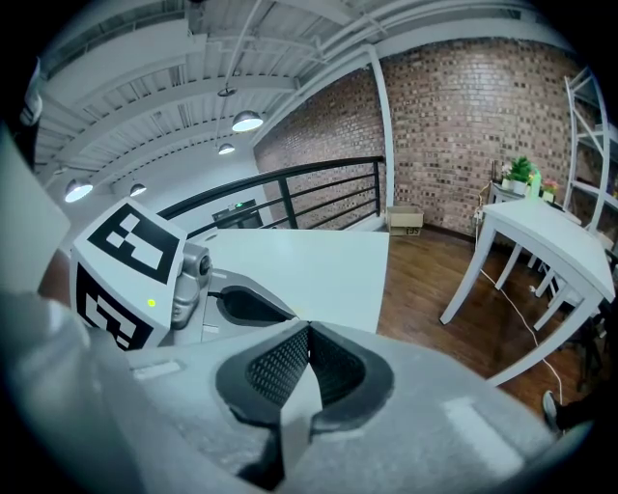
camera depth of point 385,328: 0.85 m
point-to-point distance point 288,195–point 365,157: 1.13 m
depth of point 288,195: 1.16 m
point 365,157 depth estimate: 1.53 m
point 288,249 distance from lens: 0.37 m
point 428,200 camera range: 1.50 m
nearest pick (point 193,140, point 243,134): point 193,140
